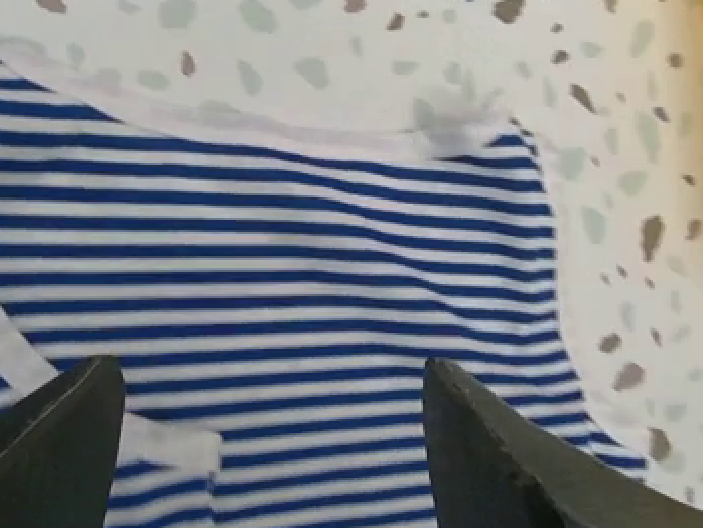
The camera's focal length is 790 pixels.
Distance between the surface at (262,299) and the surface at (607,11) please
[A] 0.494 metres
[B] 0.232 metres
B
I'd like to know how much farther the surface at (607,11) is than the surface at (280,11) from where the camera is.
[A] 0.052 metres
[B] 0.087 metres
B
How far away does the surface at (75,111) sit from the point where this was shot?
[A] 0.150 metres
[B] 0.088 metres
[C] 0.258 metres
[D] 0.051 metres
C
